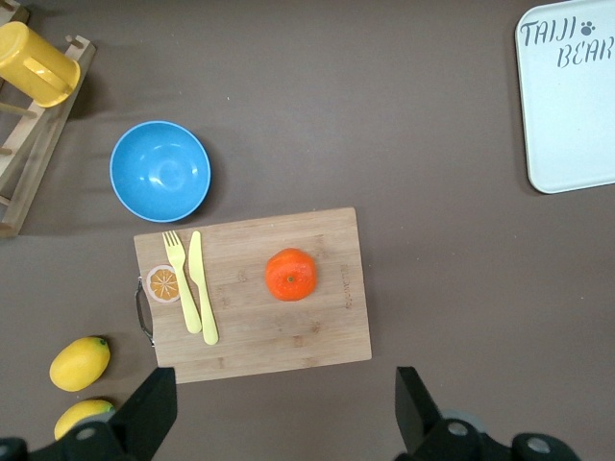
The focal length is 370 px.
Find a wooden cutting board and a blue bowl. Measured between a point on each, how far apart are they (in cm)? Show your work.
Wooden cutting board: pixel (270, 335), depth ≈ 56.4 cm
Blue bowl: pixel (159, 168), depth ≈ 53.1 cm
Offset across the image ≈ 29.3 cm
Depth offset = 56.4 − 53.1 = 3.3 cm
Straight-line distance = √(offset across the image² + depth offset²) = √(29.3² + 3.3²) = 29.5 cm
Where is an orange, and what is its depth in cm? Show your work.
Position in the image: (291, 279)
Edge pixels: (291, 248), (291, 300)
Span in pixels = 300 − 248 = 52 px
Actual span ≈ 7.1 cm
Depth = focal length × actual span / span in pixels = 370 × 7.1 / 52 = 50.5 cm
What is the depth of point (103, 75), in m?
0.529
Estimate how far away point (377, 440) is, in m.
0.599
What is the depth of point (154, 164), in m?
0.528
